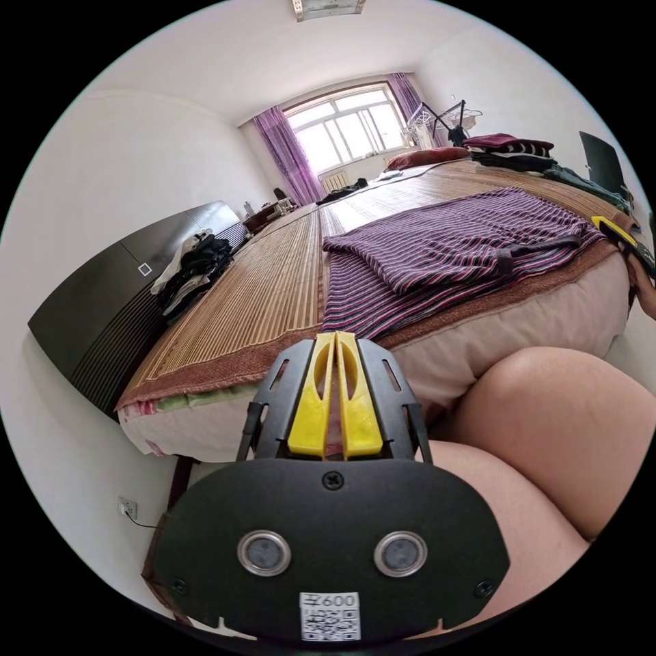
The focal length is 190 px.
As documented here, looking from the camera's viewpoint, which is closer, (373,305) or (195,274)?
(373,305)

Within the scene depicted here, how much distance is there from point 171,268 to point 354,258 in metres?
0.91

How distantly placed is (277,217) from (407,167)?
5.085 ft

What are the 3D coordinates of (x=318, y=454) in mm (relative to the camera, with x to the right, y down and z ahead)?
(-5, 43, 61)

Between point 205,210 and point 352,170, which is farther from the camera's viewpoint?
point 352,170

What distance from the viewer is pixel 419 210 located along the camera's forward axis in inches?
15.91

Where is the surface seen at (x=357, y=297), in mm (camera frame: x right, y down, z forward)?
(33, -48, 245)

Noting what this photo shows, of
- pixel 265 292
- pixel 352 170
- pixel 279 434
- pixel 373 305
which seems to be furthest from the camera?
pixel 352 170

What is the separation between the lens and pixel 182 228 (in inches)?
43.53

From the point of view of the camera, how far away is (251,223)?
2.07 meters

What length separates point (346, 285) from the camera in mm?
280

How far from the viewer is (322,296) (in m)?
0.29

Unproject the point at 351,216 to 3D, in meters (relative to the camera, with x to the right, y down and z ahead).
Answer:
(0.067, -0.406, 0.592)

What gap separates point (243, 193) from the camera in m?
2.24

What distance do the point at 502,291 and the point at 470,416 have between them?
13.9 cm

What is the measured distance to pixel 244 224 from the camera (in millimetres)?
2056

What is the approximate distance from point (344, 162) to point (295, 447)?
176.23 inches

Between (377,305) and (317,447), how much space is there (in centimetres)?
18.4

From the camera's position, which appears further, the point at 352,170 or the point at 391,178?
the point at 352,170

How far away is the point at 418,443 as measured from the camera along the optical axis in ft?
0.20

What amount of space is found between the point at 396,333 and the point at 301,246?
1.647 ft

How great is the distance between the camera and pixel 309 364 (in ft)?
0.32

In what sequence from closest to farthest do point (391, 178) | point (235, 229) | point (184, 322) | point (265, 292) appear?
point (265, 292)
point (184, 322)
point (391, 178)
point (235, 229)
